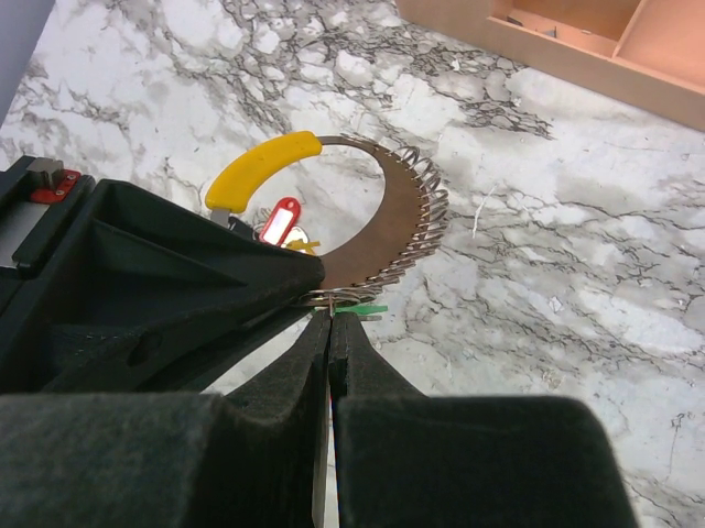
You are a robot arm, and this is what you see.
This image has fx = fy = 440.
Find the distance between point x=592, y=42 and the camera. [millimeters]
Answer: Approximately 286 mm.
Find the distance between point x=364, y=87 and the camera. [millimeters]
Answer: Approximately 352 mm.
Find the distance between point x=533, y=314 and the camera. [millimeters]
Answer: Approximately 299 mm.
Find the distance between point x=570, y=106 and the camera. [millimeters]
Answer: Approximately 299 mm.
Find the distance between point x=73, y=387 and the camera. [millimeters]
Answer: Approximately 83 mm.
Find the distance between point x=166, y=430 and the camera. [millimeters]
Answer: Approximately 32 mm.
